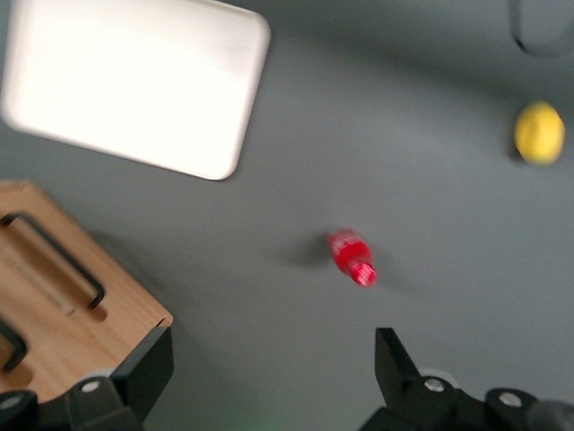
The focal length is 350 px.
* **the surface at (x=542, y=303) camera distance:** 0.616 m
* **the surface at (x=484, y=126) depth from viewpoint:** 0.569 m
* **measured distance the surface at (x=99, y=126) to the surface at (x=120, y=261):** 0.236 m
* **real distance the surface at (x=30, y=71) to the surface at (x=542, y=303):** 0.964 m
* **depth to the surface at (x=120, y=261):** 0.613 m
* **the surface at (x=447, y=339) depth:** 0.629 m
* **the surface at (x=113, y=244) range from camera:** 0.608 m
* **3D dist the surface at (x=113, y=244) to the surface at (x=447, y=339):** 0.626 m
